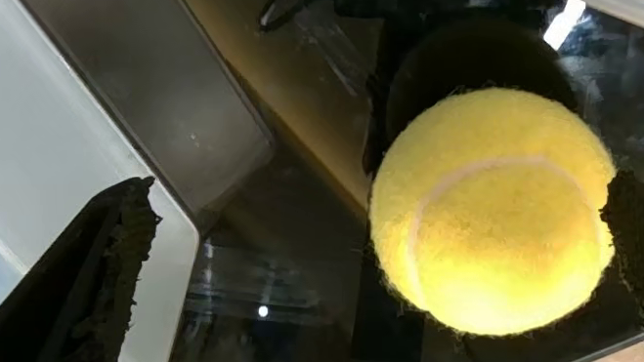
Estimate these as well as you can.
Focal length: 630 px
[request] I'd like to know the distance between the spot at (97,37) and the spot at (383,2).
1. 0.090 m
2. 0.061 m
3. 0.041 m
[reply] 1. 0.090 m
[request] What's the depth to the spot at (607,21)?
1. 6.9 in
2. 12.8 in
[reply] 1. 6.9 in
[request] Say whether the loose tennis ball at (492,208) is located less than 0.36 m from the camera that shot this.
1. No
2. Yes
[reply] 2. Yes
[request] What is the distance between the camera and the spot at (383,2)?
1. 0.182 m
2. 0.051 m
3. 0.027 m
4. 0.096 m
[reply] 1. 0.182 m
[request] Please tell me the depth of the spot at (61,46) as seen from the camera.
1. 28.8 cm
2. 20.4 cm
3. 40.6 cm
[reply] 2. 20.4 cm
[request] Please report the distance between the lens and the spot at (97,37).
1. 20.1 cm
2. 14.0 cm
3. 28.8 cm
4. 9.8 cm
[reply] 1. 20.1 cm
